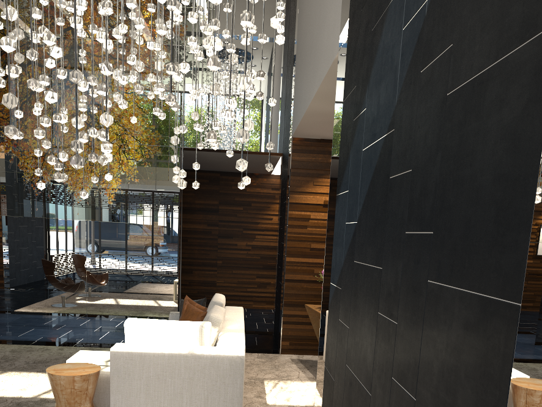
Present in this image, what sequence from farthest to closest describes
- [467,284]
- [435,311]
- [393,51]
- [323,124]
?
[323,124]
[393,51]
[435,311]
[467,284]

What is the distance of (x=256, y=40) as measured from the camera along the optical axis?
8.42 m

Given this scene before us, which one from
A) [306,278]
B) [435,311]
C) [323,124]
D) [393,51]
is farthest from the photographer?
[306,278]

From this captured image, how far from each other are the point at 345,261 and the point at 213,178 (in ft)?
27.6

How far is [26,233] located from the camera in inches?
318

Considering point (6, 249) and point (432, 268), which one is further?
point (6, 249)

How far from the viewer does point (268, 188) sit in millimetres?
11262

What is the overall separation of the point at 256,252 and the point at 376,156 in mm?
8770

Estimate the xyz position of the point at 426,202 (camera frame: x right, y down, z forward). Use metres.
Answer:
(0.51, 0.00, 1.77)

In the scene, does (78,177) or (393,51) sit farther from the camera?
(78,177)

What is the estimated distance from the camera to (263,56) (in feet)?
27.6

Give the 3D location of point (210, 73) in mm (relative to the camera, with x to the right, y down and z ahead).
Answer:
(-889, -1831, 8358)

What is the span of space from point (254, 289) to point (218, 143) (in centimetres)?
878

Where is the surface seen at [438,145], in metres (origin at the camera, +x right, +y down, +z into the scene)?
(0.52, -0.17, 1.72)

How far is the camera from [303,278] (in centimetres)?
689

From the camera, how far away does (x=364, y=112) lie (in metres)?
2.83

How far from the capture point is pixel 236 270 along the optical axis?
36.5 ft

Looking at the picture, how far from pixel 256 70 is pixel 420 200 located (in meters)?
6.87

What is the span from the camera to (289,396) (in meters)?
4.96

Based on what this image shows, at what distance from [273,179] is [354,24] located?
7991 mm

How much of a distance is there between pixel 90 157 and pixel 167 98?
0.53 metres

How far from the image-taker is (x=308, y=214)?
693 cm

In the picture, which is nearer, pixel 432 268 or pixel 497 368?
pixel 497 368
